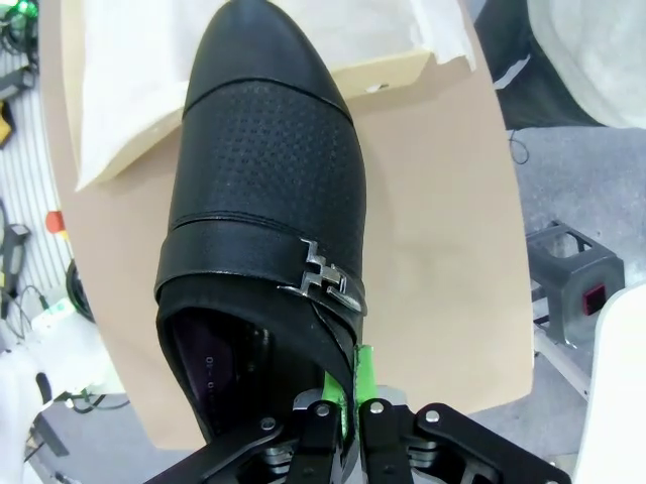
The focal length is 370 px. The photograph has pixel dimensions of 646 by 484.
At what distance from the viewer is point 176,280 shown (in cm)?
10.3

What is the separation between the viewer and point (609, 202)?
1089 millimetres

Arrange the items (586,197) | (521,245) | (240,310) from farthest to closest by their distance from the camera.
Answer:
(586,197) → (521,245) → (240,310)

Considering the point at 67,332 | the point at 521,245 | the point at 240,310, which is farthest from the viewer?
the point at 67,332

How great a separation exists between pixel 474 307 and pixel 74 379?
2.090 feet

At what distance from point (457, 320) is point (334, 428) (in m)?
0.346

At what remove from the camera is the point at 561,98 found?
1.560 feet

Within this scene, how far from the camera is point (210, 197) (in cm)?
10.9

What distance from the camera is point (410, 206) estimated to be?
1.242 feet

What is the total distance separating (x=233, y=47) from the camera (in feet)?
0.413

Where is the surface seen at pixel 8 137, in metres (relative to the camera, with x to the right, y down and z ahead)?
(-0.648, -0.248, 0.558)

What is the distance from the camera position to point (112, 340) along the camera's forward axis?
1.662 ft

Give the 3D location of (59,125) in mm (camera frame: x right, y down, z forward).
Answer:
(-384, -194, 439)

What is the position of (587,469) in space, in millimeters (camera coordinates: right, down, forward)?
(456, 358, 404)

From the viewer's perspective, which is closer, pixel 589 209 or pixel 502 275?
pixel 502 275

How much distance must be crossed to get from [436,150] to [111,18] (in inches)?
15.61

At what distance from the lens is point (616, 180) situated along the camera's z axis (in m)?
1.061

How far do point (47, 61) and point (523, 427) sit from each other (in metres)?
2.006

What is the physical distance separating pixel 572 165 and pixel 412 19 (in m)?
1.255

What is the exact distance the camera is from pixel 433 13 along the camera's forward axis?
225 mm

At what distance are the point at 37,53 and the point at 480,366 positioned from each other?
0.934 meters

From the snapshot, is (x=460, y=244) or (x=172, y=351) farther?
(x=460, y=244)

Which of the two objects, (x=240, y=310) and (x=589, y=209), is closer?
(x=240, y=310)
